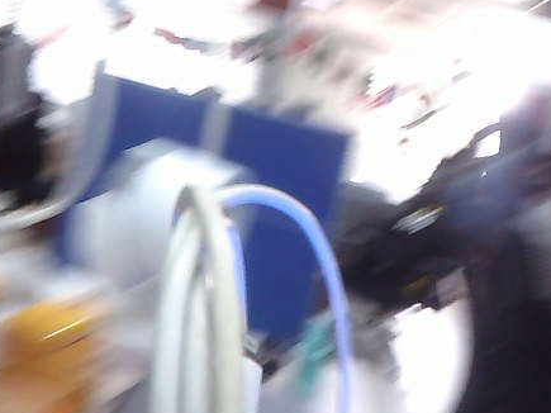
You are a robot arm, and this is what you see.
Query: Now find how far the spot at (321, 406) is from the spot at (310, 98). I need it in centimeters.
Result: Approximately 349.1 centimeters.
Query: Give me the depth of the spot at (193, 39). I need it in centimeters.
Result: Approximately 397.7 centimeters.
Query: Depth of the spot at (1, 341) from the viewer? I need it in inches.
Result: Approximately 21.5 inches.
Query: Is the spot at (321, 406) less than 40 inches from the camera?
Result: Yep.
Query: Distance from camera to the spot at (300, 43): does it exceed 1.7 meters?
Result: Yep.
